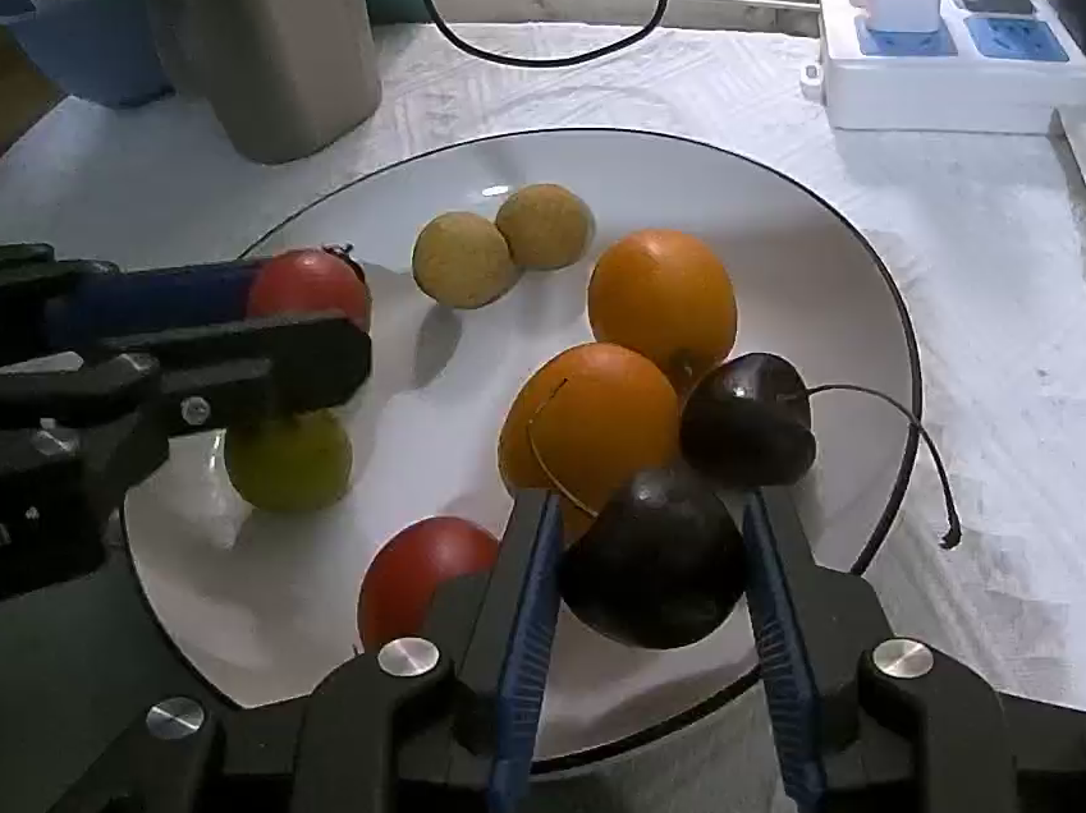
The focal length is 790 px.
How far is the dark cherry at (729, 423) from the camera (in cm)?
14.7
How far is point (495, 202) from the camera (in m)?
0.22
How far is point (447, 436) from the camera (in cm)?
17.8
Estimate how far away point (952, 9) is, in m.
0.27
